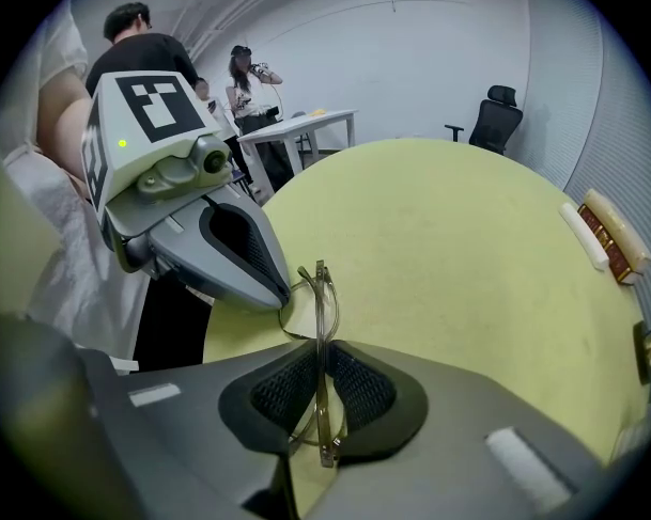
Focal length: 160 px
**Please report the distance between the lens and point 231,311.**
15 cm.

**Kindly provide the distance between point 231,311 and point 283,166.**
212 cm.

**which of point 283,166 and point 307,195 does the camera see from farther away**
Point 283,166.

**I want to know how far point 398,304 is from the camera.**
13 cm.

**I want to know how far point 464,311 is from the camera.**
11 cm.

**How far does point 203,227 lie from the point of view of this shot?**
9 cm.

**Is point 208,220 less than 4.1 cm out from the lens? Write 1 for yes and 0 for no.**
0

